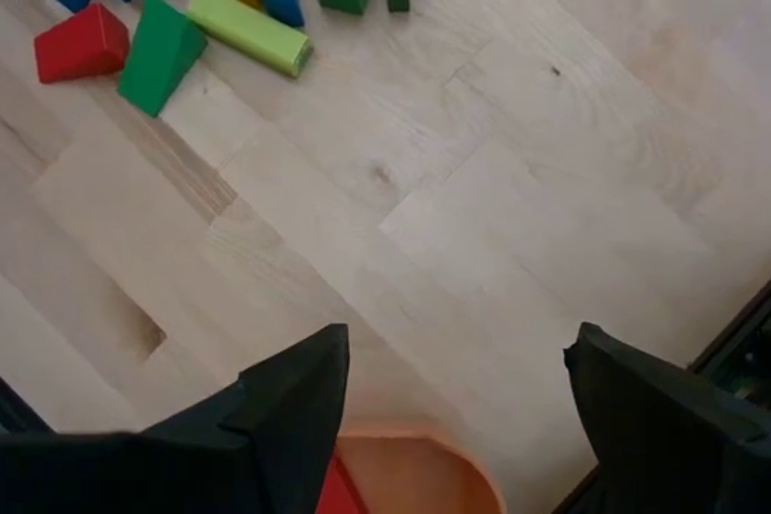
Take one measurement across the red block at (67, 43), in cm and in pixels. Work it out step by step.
Physical size ≈ 5.9 cm
Edge pixels: (35, 48), (127, 34)
Size in the image = √((127 - 35)² + (48 - 34)²) = 93 px
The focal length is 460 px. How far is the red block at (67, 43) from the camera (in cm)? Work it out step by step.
Distance = focal length × physical size / size in the image = 460 × 5.9 / 93 = 29.2 cm
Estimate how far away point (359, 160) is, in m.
0.295
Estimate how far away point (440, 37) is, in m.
0.298
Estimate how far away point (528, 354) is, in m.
0.292
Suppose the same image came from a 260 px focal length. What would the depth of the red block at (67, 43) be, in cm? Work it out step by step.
Distance = focal length × physical size / size in the image = 260 × 5.9 / 93 = 16.5 cm
